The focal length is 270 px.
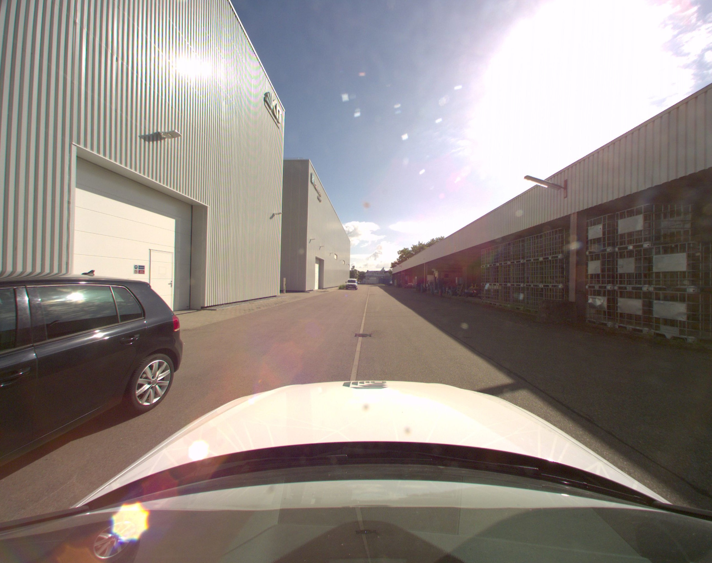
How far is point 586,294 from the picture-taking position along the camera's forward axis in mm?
9262

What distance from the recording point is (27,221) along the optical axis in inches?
213

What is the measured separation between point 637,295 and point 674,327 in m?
2.90

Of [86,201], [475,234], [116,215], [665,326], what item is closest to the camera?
[665,326]

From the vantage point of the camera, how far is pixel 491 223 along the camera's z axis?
53.1 feet

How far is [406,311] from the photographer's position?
12.9 meters

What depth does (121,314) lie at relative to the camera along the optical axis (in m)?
2.74

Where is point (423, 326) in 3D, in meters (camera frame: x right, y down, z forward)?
(2.01, 1.49, 8.56)

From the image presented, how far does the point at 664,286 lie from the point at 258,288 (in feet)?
56.5

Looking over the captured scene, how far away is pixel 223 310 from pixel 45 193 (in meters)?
6.14

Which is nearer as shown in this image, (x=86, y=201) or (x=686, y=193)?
(x=86, y=201)

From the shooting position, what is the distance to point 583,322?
888 centimetres

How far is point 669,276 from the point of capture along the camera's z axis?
782cm

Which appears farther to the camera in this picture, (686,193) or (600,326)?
(686,193)

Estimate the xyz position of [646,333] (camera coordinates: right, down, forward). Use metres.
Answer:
(7.37, 1.37, 6.89)

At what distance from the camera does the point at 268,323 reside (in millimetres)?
8494

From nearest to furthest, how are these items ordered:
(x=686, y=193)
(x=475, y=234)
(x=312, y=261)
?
1. (x=686, y=193)
2. (x=475, y=234)
3. (x=312, y=261)

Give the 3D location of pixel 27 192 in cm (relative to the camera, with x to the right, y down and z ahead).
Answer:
(-681, -175, 543)

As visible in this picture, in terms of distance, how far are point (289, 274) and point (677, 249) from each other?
1081 inches

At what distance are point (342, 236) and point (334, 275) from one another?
1529 cm

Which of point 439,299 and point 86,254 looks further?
point 439,299

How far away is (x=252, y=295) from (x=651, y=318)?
56.5 feet

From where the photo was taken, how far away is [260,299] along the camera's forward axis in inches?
644
